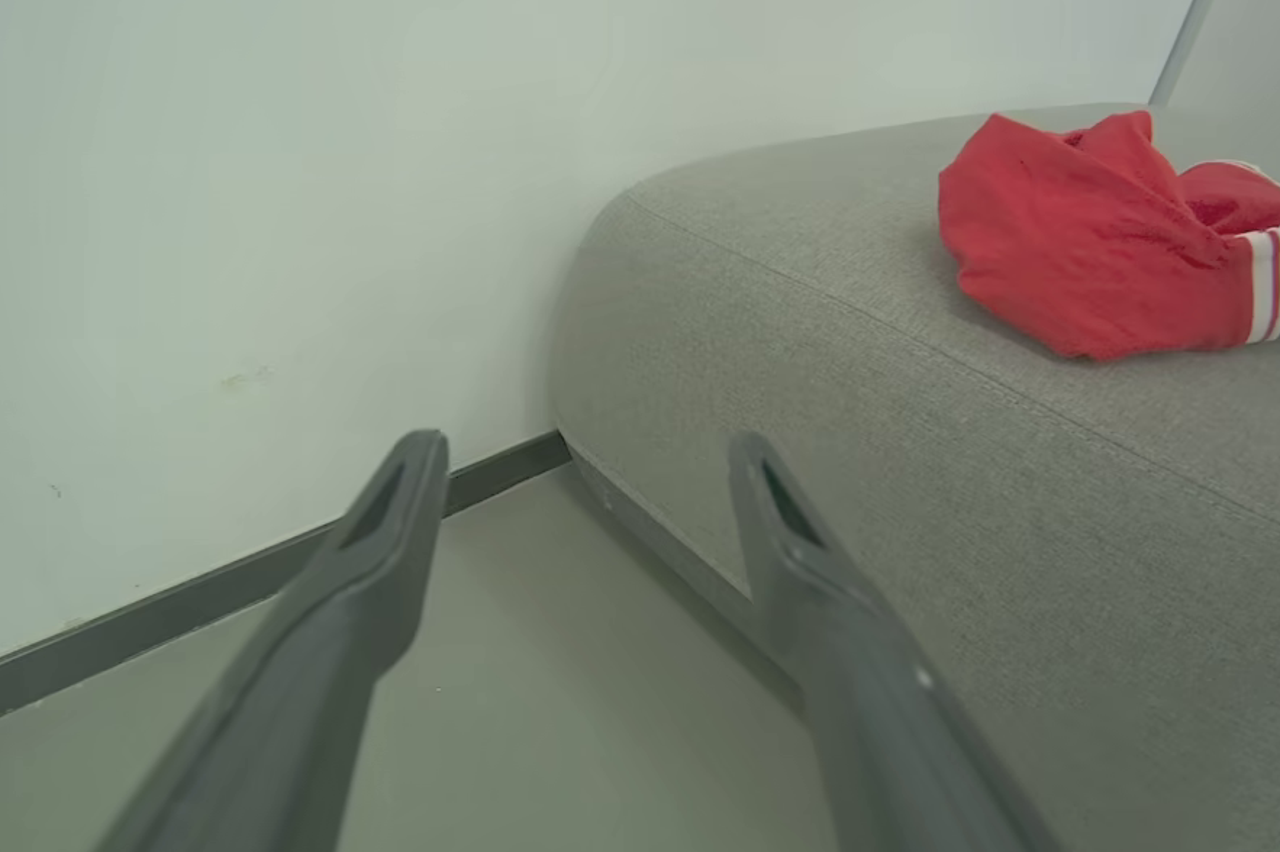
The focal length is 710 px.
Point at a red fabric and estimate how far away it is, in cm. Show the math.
Position in the image: (1085, 235)
Opposite edges: (959, 155), (1249, 313)
Size in the image = √((1249 − 959)² + (313 − 155)²) = 330 px
Physical size ≈ 15.7 cm
Depth = focal length × physical size ÷ size in the image = 710 × 15.7 ÷ 330 = 33.8 cm
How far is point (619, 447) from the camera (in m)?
0.567
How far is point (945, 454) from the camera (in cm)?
36.6
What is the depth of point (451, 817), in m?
0.483
